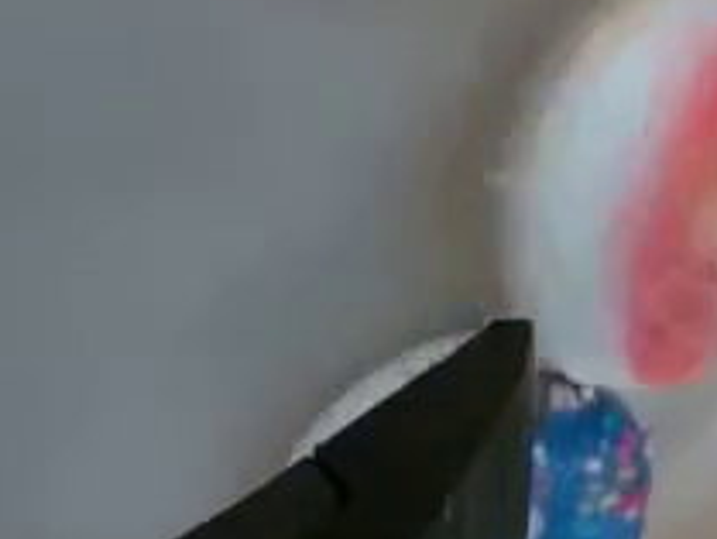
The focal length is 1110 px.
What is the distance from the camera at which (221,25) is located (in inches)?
4.22

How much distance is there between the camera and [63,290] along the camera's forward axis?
0.354ft

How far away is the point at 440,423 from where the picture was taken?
0.262 ft

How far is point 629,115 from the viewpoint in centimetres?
11.4

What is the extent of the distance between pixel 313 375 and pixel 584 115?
0.133ft

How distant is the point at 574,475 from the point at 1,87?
73 mm

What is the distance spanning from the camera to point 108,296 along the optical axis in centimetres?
11.1

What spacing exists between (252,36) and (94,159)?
18mm

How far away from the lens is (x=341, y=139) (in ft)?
0.386

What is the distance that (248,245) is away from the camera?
117 millimetres

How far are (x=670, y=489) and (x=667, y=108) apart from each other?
2.66 inches

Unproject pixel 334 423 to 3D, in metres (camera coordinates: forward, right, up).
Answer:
(0.125, -0.002, -0.016)

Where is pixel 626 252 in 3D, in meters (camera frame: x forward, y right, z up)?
(0.118, 0.029, 0.002)

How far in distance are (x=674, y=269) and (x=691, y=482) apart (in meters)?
0.053

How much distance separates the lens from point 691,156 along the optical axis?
0.117m

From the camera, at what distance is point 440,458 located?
0.244 ft

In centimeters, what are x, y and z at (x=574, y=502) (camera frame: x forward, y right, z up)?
(13.0, 2.5, -2.7)
